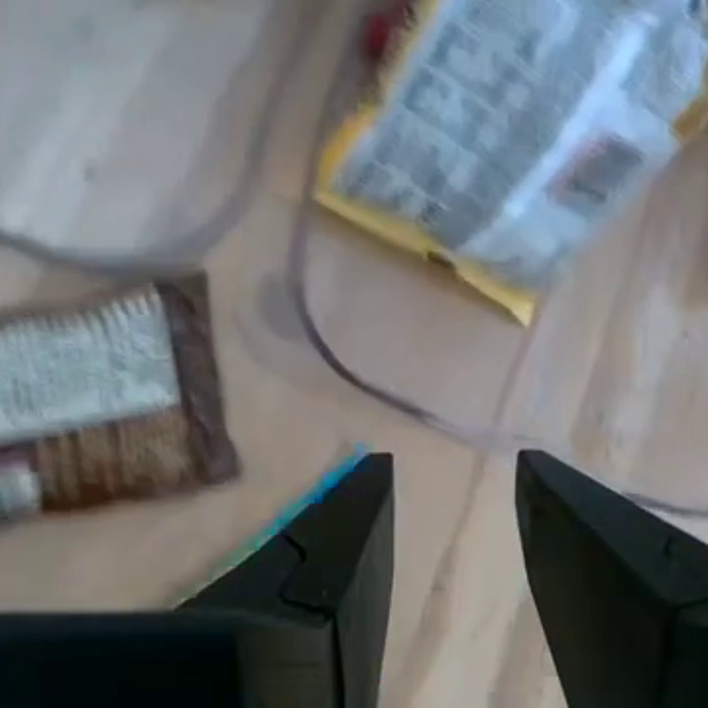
The horizontal offset in the image from the tool tip to the thin food packet at column 6, row 415 is 4.5 in to the left.
Depth-wise, along the approach, the thin food packet at column 6, row 415 lies in front of the fingers by 2.4 in.
